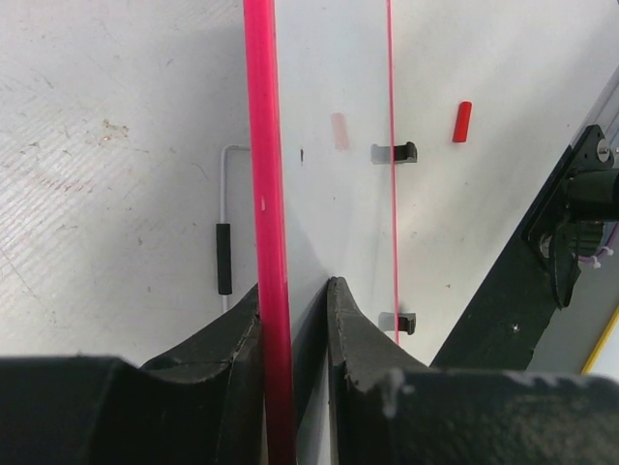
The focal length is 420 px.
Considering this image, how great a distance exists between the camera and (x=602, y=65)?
0.535 meters

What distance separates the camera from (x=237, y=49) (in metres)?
0.310

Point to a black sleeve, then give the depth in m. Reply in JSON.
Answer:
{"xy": [224, 228], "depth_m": 0.310}

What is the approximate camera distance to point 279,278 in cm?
9.9

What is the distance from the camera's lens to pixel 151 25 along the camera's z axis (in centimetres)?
28.1

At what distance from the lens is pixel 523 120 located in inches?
18.36

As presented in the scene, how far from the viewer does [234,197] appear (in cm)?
31.4

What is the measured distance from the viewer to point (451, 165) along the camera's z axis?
16.44 inches

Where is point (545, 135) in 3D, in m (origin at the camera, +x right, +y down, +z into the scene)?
(0.278, -0.115, 0.487)

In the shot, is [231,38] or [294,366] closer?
[294,366]

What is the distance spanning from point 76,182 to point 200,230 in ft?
0.275

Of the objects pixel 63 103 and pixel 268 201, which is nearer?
pixel 268 201

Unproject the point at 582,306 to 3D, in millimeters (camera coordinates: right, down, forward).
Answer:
(363, 98, 544)

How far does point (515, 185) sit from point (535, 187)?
38 mm

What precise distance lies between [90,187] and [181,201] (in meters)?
0.057

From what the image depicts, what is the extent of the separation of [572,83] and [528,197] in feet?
0.525

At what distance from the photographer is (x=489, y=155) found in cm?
44.3

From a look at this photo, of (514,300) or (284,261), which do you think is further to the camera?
(514,300)
